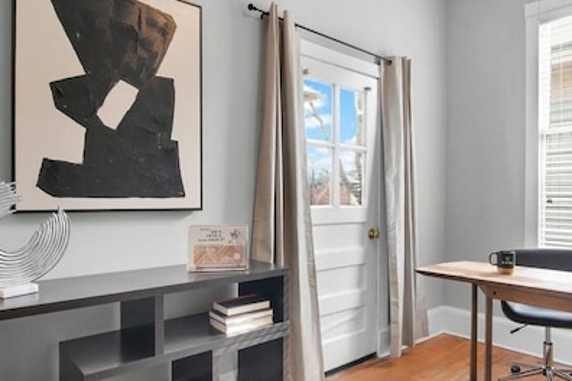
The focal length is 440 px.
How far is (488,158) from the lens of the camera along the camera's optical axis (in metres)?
3.38

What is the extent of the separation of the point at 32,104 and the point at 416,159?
2.62 m

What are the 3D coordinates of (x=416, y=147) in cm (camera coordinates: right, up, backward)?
(106, 34, -344)

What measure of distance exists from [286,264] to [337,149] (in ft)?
2.85

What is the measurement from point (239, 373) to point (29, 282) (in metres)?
1.08

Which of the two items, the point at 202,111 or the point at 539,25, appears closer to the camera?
the point at 202,111

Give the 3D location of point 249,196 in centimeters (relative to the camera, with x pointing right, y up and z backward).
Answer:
(-20, -4, -243)

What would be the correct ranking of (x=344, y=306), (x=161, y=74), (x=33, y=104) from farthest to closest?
(x=344, y=306)
(x=161, y=74)
(x=33, y=104)

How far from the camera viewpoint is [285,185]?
2.49 m

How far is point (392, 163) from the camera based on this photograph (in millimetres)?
3062

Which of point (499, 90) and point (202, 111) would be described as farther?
point (499, 90)

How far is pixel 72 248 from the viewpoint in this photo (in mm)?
1868

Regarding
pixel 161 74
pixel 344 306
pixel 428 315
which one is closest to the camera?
pixel 161 74

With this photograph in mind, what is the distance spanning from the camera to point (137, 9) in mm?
2042

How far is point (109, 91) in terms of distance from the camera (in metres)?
1.96

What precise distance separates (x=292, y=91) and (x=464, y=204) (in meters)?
1.93

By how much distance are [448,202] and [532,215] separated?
27.8 inches

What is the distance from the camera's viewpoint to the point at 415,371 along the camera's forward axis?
281 centimetres

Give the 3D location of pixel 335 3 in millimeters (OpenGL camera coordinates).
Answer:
(334, 1215, -2864)

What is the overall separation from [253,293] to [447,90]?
8.45ft

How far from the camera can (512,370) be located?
268 centimetres

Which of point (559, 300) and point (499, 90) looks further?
point (499, 90)

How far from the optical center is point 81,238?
74.5 inches
